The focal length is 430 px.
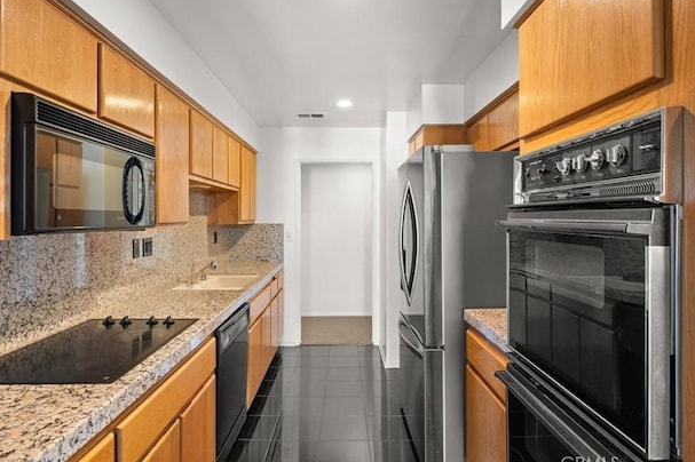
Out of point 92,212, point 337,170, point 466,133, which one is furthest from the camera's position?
point 337,170

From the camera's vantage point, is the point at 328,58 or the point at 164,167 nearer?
the point at 164,167

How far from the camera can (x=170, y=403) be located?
1545 millimetres

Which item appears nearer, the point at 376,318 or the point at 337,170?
the point at 376,318

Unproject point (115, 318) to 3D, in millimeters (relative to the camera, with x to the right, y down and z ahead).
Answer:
(-1121, 423, 2079)

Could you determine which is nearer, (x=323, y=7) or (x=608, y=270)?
(x=608, y=270)

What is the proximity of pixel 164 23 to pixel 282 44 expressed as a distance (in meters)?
0.63

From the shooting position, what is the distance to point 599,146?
104cm

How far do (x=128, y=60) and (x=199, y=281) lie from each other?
206 cm

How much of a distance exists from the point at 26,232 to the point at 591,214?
148cm

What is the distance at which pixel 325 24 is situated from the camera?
219 centimetres

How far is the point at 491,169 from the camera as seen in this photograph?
2.22 meters

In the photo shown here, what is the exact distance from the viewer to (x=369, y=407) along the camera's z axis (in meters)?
3.13

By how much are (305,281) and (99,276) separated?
406 cm

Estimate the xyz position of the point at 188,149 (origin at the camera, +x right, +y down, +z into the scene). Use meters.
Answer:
(-0.94, -0.49, 2.55)

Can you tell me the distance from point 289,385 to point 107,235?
1995 millimetres

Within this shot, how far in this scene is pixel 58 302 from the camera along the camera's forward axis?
1835mm

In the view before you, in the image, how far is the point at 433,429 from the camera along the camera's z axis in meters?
2.23

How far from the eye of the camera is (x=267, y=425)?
112 inches

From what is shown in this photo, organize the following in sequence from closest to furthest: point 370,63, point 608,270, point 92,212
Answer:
1. point 608,270
2. point 92,212
3. point 370,63

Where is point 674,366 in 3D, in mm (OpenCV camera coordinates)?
(626, 259, 823)

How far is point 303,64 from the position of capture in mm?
2777

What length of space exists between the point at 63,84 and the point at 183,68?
3.41ft
